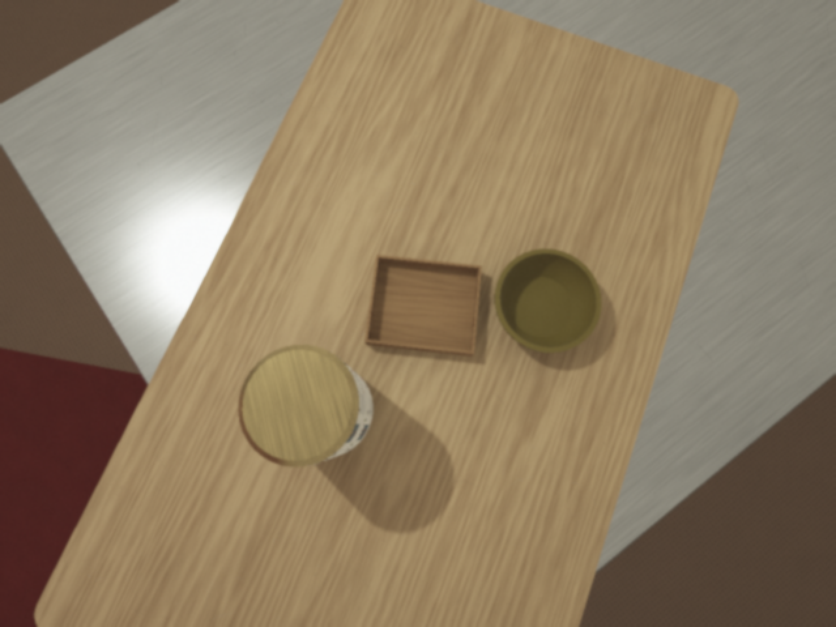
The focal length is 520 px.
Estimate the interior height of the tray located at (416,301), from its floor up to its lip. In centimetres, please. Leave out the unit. 1.4
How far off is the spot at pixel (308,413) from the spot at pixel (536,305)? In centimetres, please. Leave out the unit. 21.7
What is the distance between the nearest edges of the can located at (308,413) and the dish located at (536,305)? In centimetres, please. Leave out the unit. 11.6
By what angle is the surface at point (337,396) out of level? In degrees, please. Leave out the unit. 0
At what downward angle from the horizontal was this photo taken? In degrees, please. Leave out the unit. 78
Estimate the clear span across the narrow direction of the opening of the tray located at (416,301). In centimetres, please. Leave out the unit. 6.9
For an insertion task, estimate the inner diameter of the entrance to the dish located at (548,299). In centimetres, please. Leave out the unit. 7.6
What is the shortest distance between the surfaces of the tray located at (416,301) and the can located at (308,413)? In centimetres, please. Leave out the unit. 2.4
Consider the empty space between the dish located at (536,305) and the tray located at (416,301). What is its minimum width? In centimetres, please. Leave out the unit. 1.3
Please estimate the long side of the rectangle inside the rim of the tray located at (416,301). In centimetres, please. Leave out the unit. 8.3
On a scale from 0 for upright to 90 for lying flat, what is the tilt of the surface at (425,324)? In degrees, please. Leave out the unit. 90
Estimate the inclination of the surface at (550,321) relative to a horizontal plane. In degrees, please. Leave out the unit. 0
